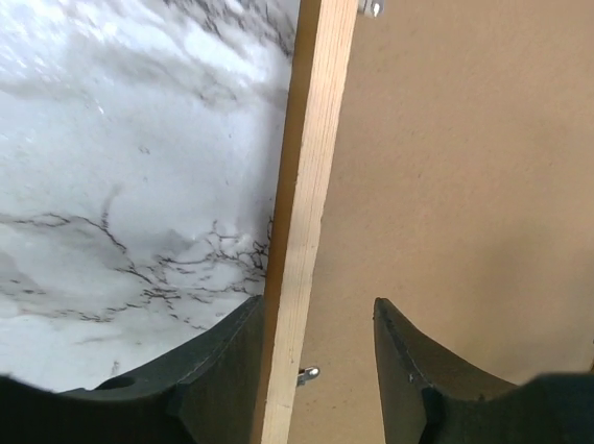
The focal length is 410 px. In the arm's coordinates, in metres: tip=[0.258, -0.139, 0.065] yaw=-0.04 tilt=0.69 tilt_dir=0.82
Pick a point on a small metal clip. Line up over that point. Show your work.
Small metal clip: pixel (307, 374)
Going straight down, the gripper lands at: (284, 273)
Offset right in the picture ≈ 0.014 m
Offset up in the picture ≈ -0.065 m
Picture right, in the arm's axes = (cos(yaw), sin(yaw)) = (cos(-0.04), sin(-0.04)) = (0.999, -0.040)
Picture up, in the arm's axes = (-sin(yaw), cos(yaw)) = (0.040, 0.999)
Move = offset right × picture right + offset up × picture up = 0.014 × (0.999, -0.040) + (-0.065) × (0.040, 0.999) = (0.011, -0.065) m
Goal = tip + move = (0.258, -0.139) + (0.011, -0.065) = (0.269, -0.204) m
Distance to move = √(0.011² + (-0.065)²) = 0.066 m
Lined up before moving (within 0.02 m)? 0.066 ≥ 0.02, so no
